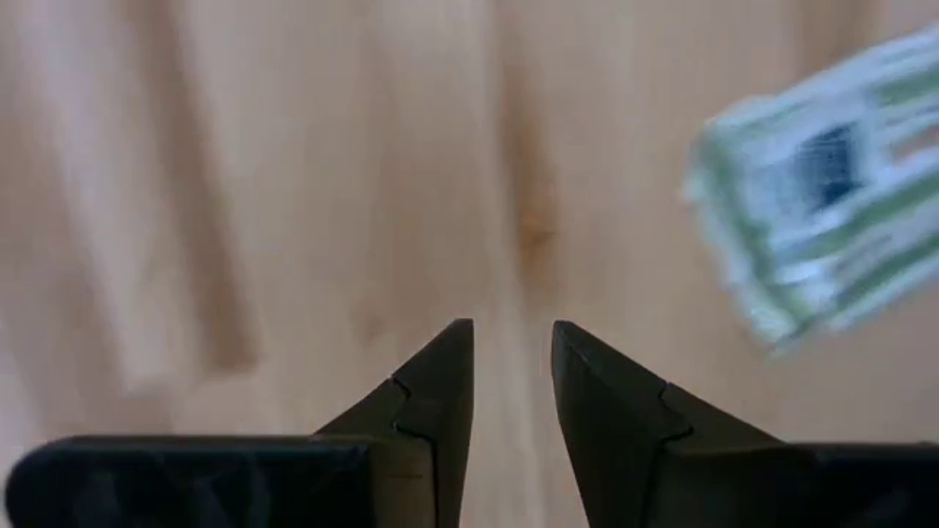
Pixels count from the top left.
Is the long pale green-white packet at 813,182 positioned to the left or right of the gripper in this frame?
A: right B: left
-> A
How far into the scene is the long pale green-white packet at 813,182, counting from the camera?
A: 10.5 cm B: 15.3 cm
-> B
Compute the up-down displacement of the long pale green-white packet at 813,182 from the gripper's pointing axis in the tool frame.
A: down by 2.9 cm B: up by 2.9 cm
-> B
